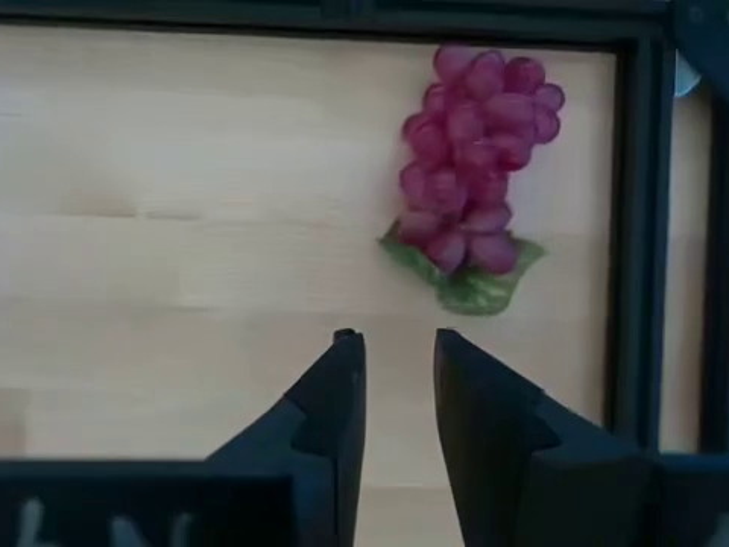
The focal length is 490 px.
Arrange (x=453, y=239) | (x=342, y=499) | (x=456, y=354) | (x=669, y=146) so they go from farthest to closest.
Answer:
(x=669, y=146) > (x=453, y=239) > (x=456, y=354) > (x=342, y=499)

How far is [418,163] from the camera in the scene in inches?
9.29

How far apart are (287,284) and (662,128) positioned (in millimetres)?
215

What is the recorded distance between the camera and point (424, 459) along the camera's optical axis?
10.63 inches

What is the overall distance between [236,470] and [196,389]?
25.0cm

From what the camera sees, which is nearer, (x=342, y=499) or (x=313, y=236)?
(x=342, y=499)

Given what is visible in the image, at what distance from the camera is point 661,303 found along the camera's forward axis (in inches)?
10.27

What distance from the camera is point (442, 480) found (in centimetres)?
27.1

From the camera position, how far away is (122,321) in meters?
0.262

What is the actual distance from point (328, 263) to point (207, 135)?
0.097 meters

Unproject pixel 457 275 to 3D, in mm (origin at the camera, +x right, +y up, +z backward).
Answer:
(44, -1, -238)

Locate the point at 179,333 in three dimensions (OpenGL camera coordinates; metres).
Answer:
(-0.101, -0.033, -0.264)

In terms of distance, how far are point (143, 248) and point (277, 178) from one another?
82mm

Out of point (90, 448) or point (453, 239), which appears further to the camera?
point (90, 448)

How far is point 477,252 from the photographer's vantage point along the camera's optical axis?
0.230 metres

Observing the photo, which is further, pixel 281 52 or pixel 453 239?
pixel 281 52

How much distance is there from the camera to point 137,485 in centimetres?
3.3

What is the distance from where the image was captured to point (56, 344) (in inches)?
10.25

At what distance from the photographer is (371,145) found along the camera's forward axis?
10.59 inches

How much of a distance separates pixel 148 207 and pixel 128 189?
0.58 inches

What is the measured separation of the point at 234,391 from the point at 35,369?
0.110 m

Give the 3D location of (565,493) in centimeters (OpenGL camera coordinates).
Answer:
(2.2, -2.4, -5.3)

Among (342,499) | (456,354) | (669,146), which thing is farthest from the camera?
(669,146)
